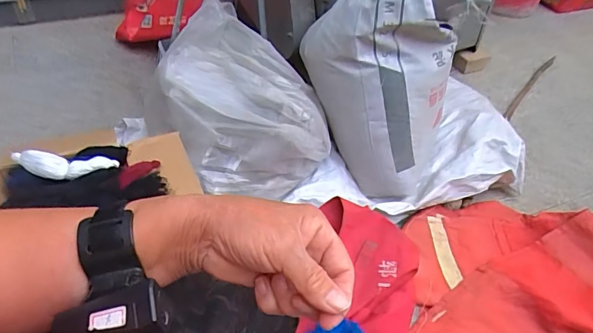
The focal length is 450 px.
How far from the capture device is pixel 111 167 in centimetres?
72.9

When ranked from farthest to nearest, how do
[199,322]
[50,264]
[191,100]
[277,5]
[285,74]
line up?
[277,5] → [285,74] → [191,100] → [199,322] → [50,264]

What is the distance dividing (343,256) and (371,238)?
23.30 inches

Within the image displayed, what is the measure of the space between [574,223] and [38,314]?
1.054 m

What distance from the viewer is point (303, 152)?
891 millimetres

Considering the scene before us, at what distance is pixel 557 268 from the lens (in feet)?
3.122

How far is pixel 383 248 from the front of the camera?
2.910 ft

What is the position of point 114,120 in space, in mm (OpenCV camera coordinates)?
(-440, -112, 1082)

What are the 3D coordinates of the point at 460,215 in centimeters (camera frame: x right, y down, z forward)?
(37.8, 11.2, 104.6)

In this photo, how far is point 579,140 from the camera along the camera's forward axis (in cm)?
137.3

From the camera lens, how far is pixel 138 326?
10.54 inches

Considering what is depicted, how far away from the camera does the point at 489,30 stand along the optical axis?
1.598 m

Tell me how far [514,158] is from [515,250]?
0.723ft

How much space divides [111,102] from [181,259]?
0.961 meters

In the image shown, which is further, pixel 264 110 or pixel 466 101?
pixel 466 101

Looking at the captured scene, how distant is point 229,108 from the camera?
85.6 centimetres

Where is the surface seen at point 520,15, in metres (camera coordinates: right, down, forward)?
(0.885, -0.598, 1.815)

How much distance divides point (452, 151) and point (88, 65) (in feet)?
3.306

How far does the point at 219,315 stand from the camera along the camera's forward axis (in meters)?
0.393

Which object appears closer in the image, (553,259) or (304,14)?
(553,259)

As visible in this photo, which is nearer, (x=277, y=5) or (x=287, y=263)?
(x=287, y=263)

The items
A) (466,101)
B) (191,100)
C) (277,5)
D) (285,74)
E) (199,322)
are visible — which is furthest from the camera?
(466,101)

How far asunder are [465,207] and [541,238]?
0.167m
